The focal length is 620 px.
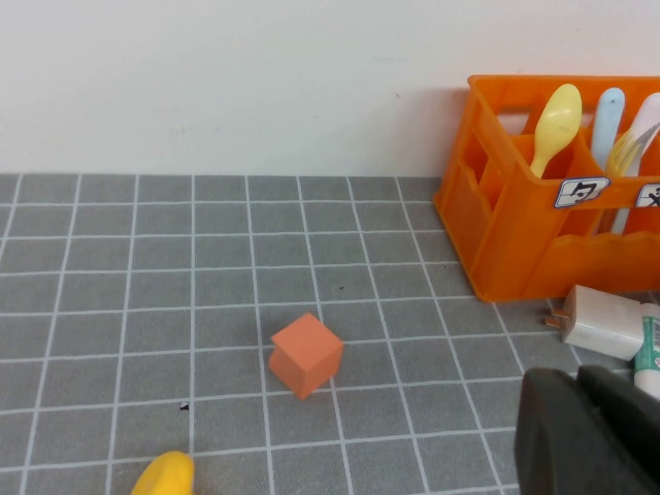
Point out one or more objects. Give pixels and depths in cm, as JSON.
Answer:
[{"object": "yellow fork", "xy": [621, 155], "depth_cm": 48.9}]

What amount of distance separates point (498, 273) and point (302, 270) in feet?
0.54

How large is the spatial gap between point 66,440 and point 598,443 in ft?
1.30

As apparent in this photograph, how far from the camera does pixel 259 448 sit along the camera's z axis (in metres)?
0.42

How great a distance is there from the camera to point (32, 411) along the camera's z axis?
0.42m

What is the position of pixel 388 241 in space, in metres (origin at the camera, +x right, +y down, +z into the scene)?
(0.058, -0.013, 0.578)

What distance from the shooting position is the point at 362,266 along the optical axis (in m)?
0.55

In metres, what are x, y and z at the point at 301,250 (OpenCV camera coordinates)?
(-0.022, -0.005, 0.558)

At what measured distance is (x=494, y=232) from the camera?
494mm

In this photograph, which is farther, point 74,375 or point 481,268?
point 481,268

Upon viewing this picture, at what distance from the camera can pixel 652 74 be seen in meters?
0.59

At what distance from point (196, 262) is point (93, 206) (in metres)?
0.12

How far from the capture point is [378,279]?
1.783 feet

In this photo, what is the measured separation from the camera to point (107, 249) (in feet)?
1.75

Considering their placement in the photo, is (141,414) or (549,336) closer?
(141,414)

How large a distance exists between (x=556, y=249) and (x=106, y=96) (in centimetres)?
39.5

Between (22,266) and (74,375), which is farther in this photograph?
(22,266)

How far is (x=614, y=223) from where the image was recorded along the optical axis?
49.1 centimetres
